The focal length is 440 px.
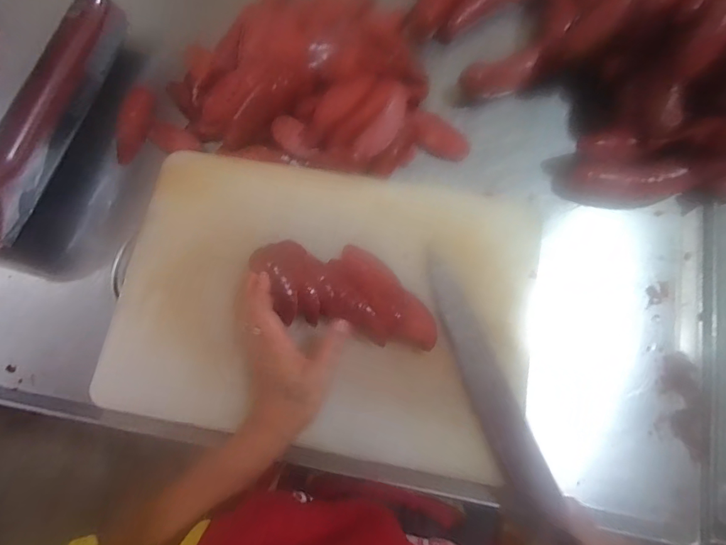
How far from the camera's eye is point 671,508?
16.86 inches

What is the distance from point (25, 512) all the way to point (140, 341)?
1225 millimetres

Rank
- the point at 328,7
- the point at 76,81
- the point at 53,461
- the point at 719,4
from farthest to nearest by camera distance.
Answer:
the point at 53,461, the point at 328,7, the point at 76,81, the point at 719,4

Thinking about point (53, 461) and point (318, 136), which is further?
point (53, 461)

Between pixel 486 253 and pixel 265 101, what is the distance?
30.5 centimetres

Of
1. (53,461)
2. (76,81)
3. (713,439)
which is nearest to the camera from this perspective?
(713,439)

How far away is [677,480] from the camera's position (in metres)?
0.438

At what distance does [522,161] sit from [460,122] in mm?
92

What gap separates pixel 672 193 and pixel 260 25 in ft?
1.690

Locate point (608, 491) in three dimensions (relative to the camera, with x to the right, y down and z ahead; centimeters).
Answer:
(24.8, 22.2, 44.0)

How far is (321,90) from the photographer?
504mm

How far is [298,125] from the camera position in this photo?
0.512 m

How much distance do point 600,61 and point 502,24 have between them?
0.471 feet

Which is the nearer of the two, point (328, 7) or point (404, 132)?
point (404, 132)

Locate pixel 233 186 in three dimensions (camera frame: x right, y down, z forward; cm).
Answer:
(-15.2, -10.1, 51.2)

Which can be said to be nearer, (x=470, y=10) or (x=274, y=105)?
(x=274, y=105)

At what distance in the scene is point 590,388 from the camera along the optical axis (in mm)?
483

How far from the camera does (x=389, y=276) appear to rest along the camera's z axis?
45.6 cm

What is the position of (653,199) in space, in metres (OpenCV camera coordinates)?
(0.326, -0.082, 0.490)

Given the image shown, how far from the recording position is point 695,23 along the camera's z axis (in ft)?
1.361

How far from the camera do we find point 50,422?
1.258 metres

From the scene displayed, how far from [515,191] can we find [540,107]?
0.121 metres

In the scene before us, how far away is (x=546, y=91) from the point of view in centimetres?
54.1
